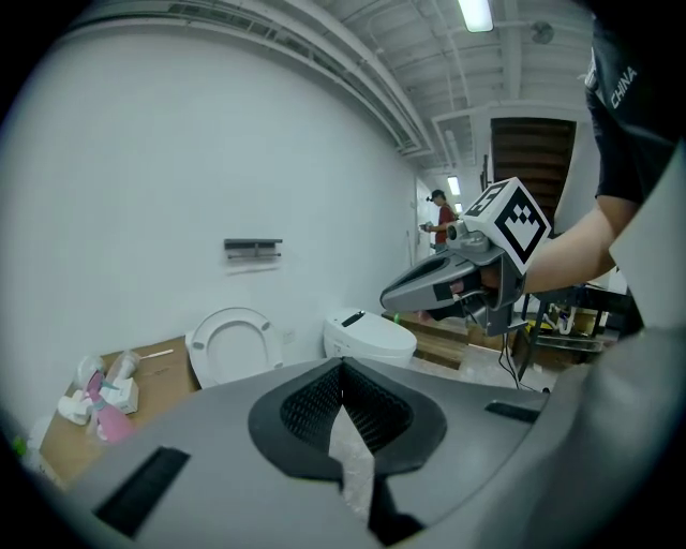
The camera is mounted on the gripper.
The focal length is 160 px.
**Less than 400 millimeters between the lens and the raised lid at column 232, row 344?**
no

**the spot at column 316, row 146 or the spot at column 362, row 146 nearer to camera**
spot at column 316, row 146

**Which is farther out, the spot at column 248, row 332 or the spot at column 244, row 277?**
spot at column 244, row 277

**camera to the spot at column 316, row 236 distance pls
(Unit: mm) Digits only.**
1159

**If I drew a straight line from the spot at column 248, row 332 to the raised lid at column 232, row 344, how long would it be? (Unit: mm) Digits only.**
83

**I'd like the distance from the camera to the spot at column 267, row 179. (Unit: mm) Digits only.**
829

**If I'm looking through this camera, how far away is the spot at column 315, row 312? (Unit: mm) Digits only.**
1226

